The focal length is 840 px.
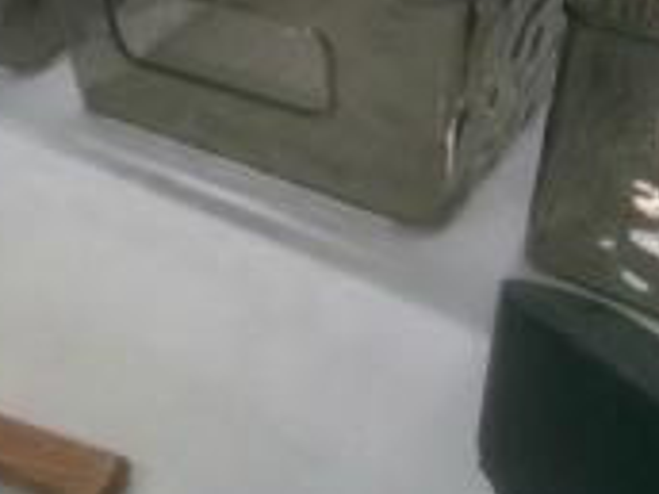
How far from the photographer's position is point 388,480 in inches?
7.91

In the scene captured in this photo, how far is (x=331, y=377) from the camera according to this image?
0.728ft

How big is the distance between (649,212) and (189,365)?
0.383 ft

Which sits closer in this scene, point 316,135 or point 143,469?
point 143,469

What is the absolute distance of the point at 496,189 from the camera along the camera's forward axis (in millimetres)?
273

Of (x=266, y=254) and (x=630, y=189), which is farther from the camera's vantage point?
(x=266, y=254)

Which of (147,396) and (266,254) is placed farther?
(266,254)

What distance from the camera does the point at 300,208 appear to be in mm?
269

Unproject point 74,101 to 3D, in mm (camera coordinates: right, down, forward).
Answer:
(-100, -58, 319)

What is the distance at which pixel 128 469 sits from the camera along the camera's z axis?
0.196 meters

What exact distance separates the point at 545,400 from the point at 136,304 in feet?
0.552

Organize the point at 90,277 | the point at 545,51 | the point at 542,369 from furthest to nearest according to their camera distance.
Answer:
1. the point at 545,51
2. the point at 90,277
3. the point at 542,369

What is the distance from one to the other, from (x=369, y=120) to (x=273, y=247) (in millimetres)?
48

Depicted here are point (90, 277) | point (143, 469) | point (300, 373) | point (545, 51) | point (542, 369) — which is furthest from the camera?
point (545, 51)

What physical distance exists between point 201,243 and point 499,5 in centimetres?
10.6

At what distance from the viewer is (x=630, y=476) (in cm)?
8.1

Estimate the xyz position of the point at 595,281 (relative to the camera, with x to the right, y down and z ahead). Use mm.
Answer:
(66, 9, 235)

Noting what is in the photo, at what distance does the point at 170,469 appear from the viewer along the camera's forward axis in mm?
202

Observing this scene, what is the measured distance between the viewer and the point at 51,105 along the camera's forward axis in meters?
0.318

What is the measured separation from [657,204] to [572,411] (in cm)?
13.2

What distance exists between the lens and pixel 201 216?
0.878 ft

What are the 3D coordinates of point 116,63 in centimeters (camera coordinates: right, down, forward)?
(-7.4, -6.4, 28.3)

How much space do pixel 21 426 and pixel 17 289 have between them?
62mm
